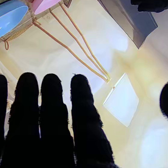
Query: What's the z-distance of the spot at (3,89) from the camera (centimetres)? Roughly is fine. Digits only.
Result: 10
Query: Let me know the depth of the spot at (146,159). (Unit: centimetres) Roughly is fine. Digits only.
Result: 89
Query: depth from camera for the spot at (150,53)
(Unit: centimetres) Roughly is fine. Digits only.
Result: 105
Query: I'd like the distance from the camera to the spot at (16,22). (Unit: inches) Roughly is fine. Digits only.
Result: 14
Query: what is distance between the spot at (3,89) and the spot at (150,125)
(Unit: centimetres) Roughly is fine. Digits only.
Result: 95
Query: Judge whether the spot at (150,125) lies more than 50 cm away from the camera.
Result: yes
